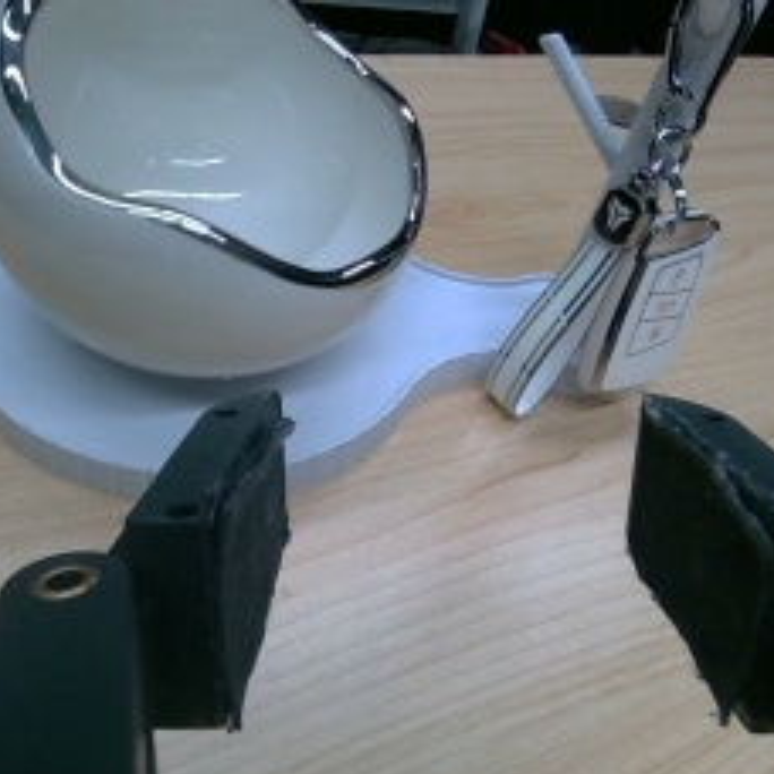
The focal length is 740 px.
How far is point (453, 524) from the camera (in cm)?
24.3
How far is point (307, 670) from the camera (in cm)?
20.1
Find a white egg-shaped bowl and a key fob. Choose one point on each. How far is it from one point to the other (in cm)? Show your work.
White egg-shaped bowl: at (191, 154), depth ≈ 26.4 cm
Key fob: at (646, 307), depth ≈ 25.5 cm
Difference in the image plane ≈ 17.0 cm
Depth difference = 26.4 - 25.5 = 0.9 cm
Straight-line distance = √(difference in the image plane² + depth difference²) = √(17.0² + 0.9²) = 17.0 cm
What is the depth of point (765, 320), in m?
0.356
